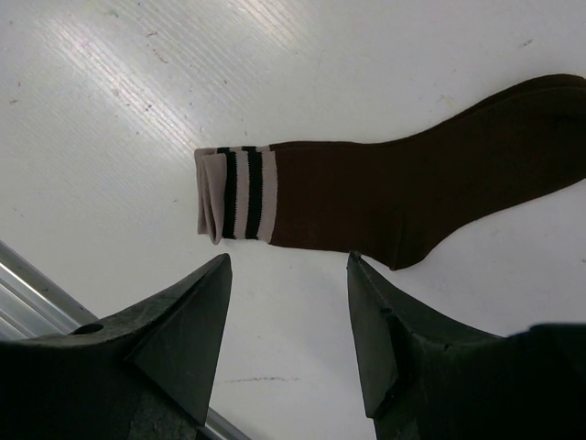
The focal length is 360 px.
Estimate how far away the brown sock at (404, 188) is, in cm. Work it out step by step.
Physical size: about 9.6 cm
Opposite edges: (395, 141), (418, 261)
Size in pixels = sqrt((418 - 395)^2 + (261 - 141)^2) = 122 px
Depth = focal length * physical size / size in pixels = 360 * 9.6 / 122 = 28.3 cm
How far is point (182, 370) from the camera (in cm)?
9.0
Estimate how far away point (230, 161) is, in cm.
27.4
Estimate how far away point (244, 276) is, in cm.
30.7
